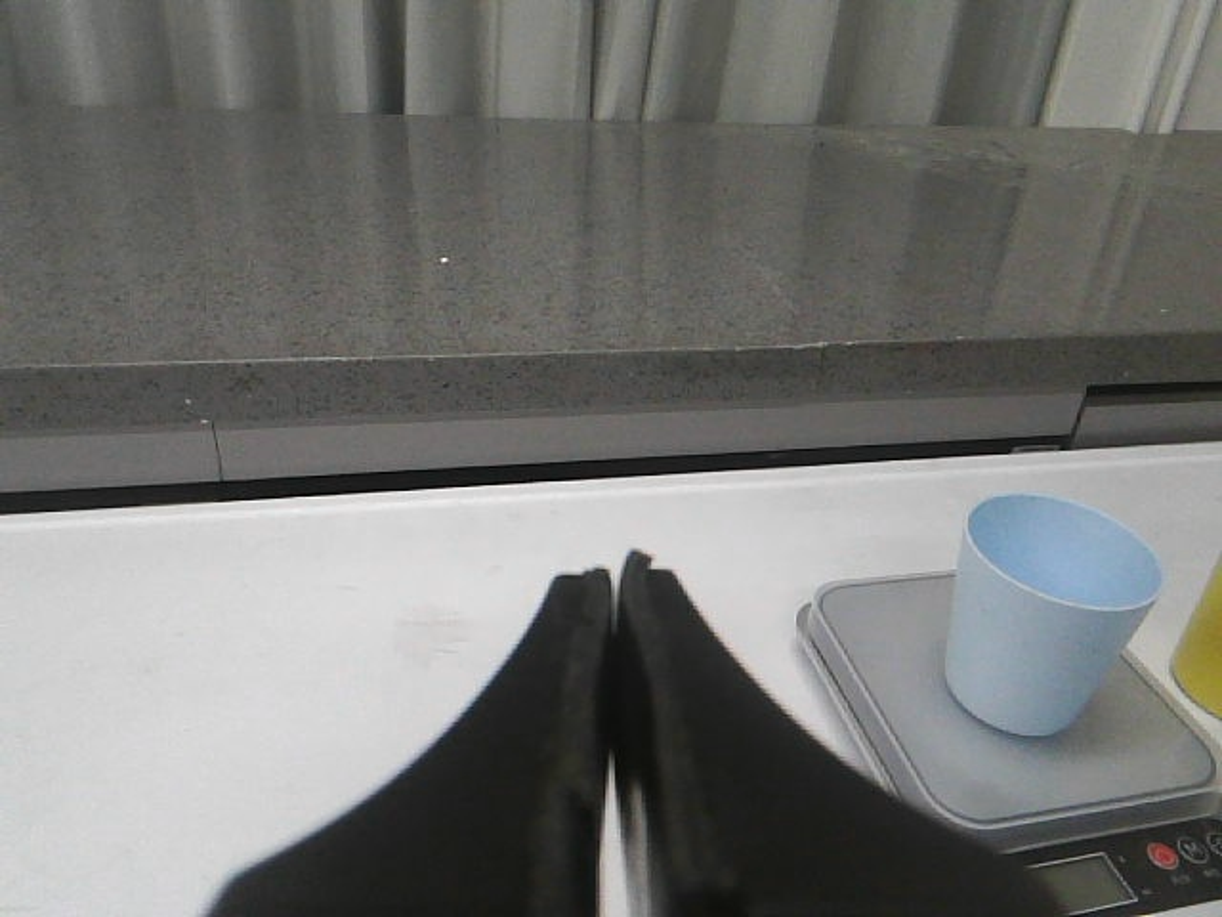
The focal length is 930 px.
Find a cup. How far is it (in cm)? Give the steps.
Position in the image: (1024, 660)
Edge pixels: (965, 707), (1093, 508)
Span in pixels = √((1093 − 965)² + (707 − 508)²) = 237 px
Physical span ≈ 10.1 cm
Distance from the camera = focal length × physical span ÷ span in pixels = 930 × 10.1 ÷ 237 = 39.6 cm
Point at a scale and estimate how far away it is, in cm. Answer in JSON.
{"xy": [1104, 807], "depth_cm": 37.3}
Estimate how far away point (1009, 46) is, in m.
1.194
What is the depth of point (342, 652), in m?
0.470
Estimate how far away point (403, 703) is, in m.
0.444
